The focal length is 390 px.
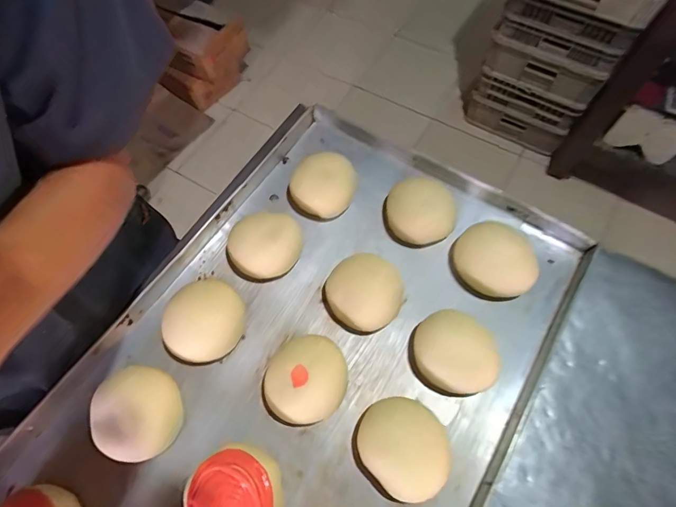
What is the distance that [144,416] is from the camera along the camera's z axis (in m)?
0.397

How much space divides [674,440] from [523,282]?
227 mm

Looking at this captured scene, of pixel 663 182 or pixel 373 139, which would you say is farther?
pixel 663 182

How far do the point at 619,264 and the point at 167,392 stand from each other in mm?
568

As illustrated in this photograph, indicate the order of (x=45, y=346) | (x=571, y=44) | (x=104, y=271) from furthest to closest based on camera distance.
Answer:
(x=571, y=44), (x=104, y=271), (x=45, y=346)

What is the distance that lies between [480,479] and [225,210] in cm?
44.0

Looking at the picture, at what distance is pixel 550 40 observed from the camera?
4.065 feet

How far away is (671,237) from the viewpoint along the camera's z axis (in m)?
1.410

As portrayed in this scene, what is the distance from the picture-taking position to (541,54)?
1.284 meters

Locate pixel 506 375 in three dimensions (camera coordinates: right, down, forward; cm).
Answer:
(19.4, 14.0, 44.5)

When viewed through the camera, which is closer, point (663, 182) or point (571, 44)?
point (571, 44)

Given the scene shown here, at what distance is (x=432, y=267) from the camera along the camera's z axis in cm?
50.3

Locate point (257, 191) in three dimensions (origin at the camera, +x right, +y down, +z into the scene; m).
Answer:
(-0.115, -0.090, 0.554)

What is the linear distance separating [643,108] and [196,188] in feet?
5.106

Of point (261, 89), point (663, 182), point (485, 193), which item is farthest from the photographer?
point (261, 89)

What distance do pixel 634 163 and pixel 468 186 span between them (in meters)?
1.169

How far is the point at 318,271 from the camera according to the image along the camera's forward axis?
505mm

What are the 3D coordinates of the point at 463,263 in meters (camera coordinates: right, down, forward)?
(0.155, 0.013, 0.477)

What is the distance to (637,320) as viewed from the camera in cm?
47.0

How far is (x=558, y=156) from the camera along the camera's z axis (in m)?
1.478

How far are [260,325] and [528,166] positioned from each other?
147.2cm

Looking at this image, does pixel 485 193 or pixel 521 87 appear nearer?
pixel 485 193

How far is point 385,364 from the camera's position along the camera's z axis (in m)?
0.454
